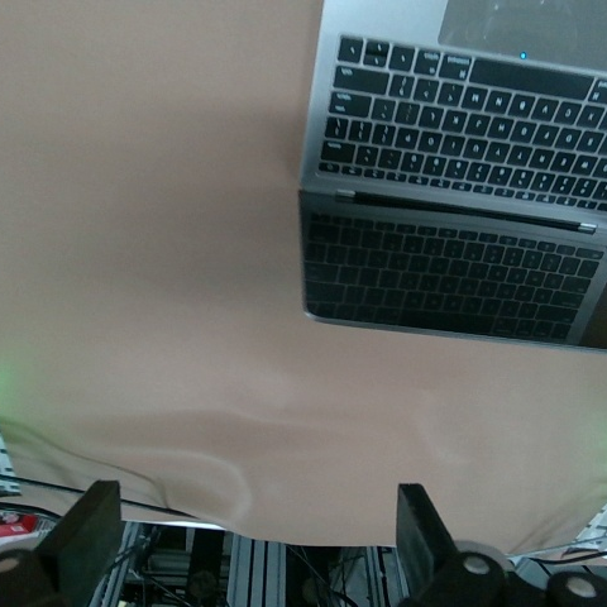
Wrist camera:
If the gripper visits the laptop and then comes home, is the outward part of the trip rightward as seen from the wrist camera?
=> yes
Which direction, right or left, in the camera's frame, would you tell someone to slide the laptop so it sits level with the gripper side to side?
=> left
